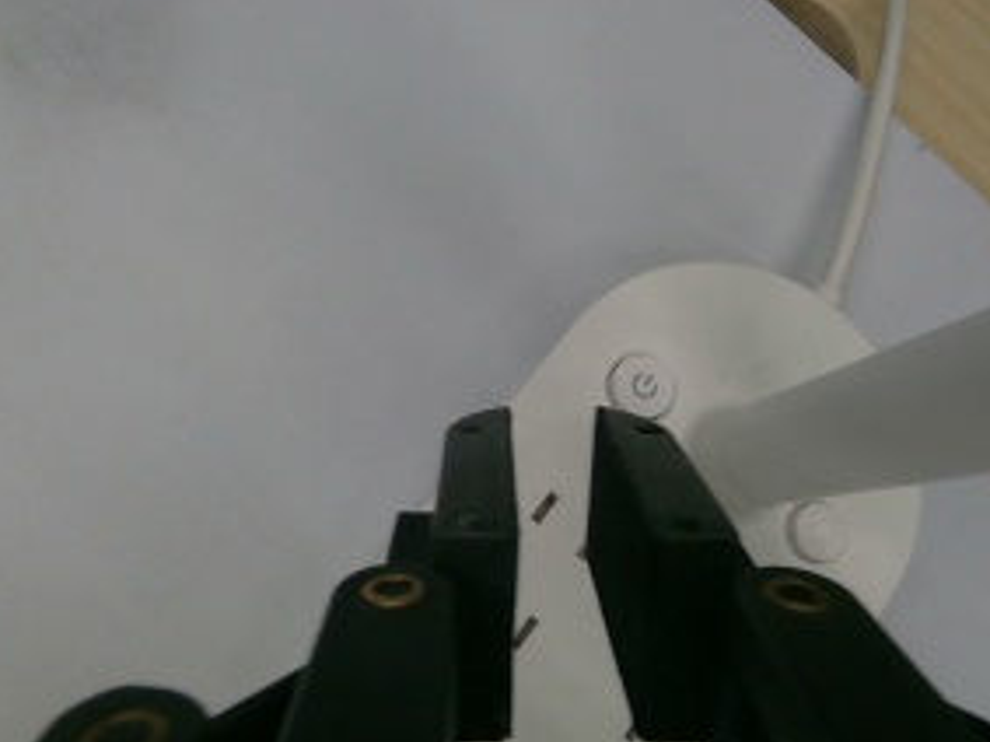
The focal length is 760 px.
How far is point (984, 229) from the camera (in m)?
0.235
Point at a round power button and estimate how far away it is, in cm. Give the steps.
Pixel: (641, 379)
Opposite edges: (606, 386), (676, 386)
Size in the image = 676 - 606 = 70 px
Physical size ~ 1.8 cm
Distance from the camera = focal length * physical size / size in the image = 760 * 1.8 / 70 = 19.5 cm
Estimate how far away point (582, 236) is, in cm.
21.5
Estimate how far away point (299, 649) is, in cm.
18.2
